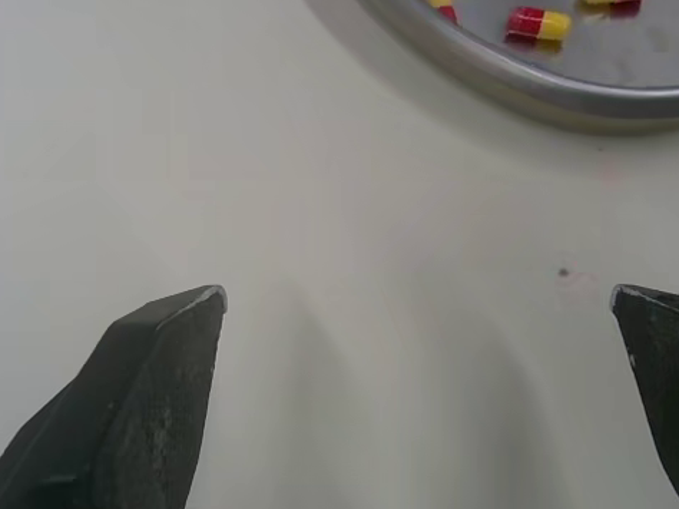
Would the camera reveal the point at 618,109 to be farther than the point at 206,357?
Yes

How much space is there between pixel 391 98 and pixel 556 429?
103 mm

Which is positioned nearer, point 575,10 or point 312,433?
point 312,433

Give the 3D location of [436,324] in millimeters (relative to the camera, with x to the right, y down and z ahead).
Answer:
(25, 18, 144)

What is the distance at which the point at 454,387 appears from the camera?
138mm

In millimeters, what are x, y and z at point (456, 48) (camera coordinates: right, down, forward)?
(30, -53, 144)

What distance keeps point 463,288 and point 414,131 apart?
0.166ft

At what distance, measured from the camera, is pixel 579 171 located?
15.6 cm

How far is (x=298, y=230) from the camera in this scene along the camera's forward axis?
156mm

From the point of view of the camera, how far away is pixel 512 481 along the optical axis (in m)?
0.128

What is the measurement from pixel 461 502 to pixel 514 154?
0.307 feet

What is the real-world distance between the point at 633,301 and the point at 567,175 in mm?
72

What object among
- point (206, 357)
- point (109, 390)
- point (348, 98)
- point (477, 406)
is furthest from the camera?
point (348, 98)

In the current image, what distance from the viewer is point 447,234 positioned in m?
0.152

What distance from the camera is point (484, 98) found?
169 mm

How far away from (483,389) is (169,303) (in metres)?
0.082

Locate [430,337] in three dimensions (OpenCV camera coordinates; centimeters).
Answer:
(2.3, 2.1, 14.3)

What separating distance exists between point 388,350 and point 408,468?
28mm

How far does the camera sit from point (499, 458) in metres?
0.131

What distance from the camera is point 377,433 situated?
0.448 ft

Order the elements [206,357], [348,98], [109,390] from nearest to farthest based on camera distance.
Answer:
[109,390] → [206,357] → [348,98]

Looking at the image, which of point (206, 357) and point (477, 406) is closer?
point (206, 357)

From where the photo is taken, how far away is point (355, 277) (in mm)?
150
